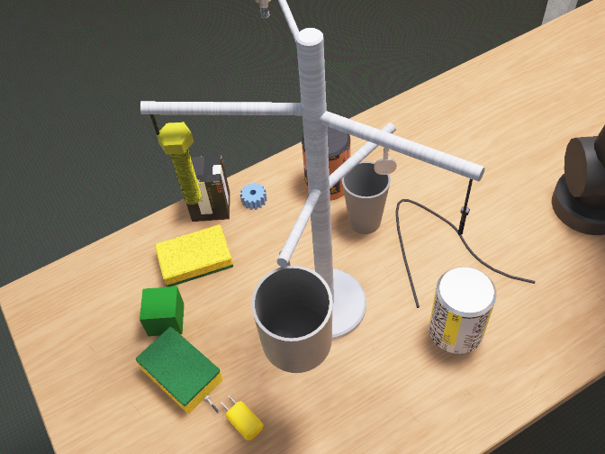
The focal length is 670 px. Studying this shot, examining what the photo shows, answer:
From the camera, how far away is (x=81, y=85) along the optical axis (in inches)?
88.88

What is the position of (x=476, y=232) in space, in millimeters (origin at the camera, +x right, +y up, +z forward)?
(265, -9, 1032)

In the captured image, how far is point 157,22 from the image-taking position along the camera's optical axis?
2.440 m

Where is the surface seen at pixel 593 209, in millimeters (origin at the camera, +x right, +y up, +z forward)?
(429, 26, 1002)

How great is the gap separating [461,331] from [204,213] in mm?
437

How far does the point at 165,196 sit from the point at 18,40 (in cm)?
98.9

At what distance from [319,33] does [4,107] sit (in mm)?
1919

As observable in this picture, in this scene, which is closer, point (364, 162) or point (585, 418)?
point (364, 162)

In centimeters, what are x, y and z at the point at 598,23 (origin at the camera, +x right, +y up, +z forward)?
(56.8, 39.0, 130.6)

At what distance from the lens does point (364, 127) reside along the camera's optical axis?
639 millimetres

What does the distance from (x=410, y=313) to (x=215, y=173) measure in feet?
1.159

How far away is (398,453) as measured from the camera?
0.840 m

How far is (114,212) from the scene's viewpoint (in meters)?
1.919

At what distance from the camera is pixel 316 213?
2.554ft

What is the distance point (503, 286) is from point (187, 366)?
45.9 cm

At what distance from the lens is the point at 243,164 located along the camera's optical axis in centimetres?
199.9

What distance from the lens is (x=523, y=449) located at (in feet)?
4.783

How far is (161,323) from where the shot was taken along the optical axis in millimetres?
930

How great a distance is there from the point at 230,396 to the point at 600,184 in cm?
58.3
